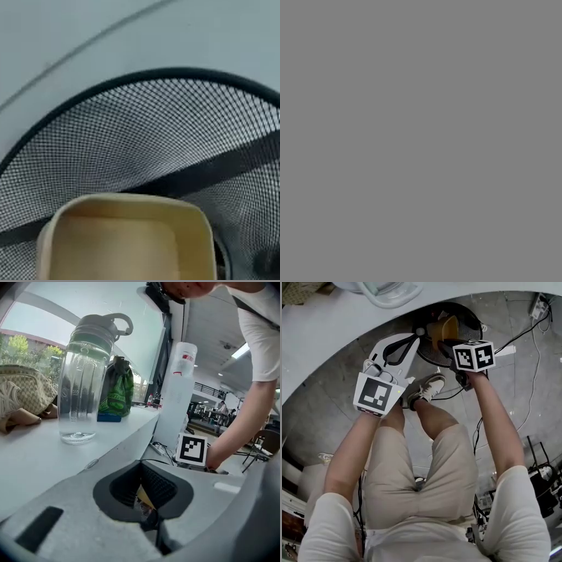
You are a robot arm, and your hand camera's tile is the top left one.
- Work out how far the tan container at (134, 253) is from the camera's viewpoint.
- The camera is 142 mm from the tan container at (134, 253).
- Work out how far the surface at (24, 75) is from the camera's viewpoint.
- The camera is 135 mm from the surface at (24, 75).
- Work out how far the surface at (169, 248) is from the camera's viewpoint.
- The camera is 165 mm from the surface at (169, 248).
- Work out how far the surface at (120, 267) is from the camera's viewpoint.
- The camera is 130 mm from the surface at (120, 267).
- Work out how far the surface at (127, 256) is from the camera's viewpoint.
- The camera is 137 mm from the surface at (127, 256).
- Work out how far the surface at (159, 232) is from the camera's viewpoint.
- The camera is 164 mm from the surface at (159, 232).
